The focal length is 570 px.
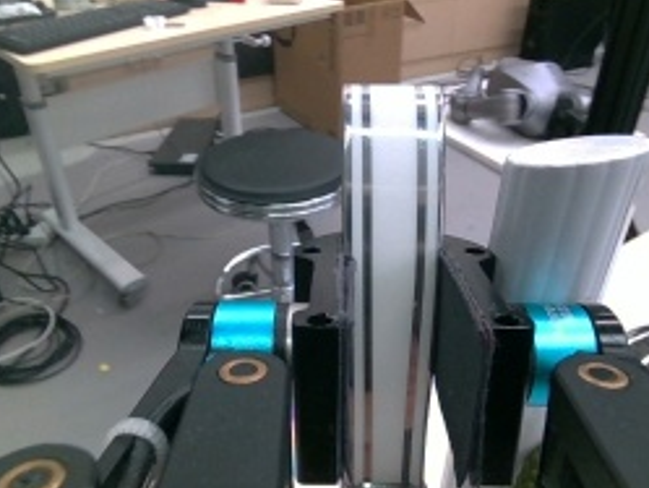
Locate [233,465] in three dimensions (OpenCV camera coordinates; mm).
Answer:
(-9, 22, 56)

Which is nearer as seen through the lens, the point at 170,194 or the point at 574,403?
the point at 574,403

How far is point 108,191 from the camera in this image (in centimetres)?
202.0

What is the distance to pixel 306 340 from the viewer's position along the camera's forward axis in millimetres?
79

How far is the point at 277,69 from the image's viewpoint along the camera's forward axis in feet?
8.189

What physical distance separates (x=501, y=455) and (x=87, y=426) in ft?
4.059

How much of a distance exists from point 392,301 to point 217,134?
7.739 feet

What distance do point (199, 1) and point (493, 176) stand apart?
47.59 inches

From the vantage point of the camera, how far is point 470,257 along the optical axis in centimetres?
9.4

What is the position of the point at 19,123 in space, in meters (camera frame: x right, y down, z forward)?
(-1.219, -0.479, 2.272)

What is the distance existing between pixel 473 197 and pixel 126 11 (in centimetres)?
122.4

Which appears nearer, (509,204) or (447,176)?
(509,204)

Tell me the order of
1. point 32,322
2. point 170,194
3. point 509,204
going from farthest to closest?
1. point 170,194
2. point 32,322
3. point 509,204

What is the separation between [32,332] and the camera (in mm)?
1371

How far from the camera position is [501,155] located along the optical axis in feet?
7.029

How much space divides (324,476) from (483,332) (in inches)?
1.30

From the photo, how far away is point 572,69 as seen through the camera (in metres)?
3.092

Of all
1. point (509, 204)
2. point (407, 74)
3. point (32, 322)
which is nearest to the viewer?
point (509, 204)

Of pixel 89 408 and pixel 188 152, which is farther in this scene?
pixel 188 152

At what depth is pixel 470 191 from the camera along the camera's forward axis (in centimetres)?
199.6

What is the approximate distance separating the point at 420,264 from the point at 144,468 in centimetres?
5.2

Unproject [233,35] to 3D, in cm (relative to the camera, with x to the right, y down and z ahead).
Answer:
(-21.0, -48.3, 131.8)

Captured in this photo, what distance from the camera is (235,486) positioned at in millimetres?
54
